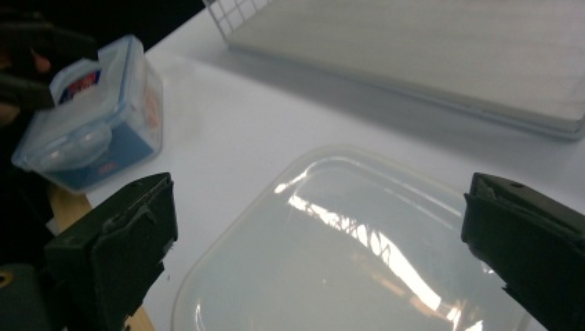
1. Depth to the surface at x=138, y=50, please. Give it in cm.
The surface at x=138, y=50 sits about 36.5 centimeters away.
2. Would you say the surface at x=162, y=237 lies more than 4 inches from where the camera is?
no
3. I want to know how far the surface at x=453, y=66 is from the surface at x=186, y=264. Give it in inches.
About 10.1 inches, straight-line.
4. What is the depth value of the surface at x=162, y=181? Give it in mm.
Close to 83 millimeters.
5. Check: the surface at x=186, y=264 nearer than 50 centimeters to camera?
yes
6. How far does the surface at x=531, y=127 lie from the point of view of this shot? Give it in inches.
Roughly 7.7 inches from the viewpoint.
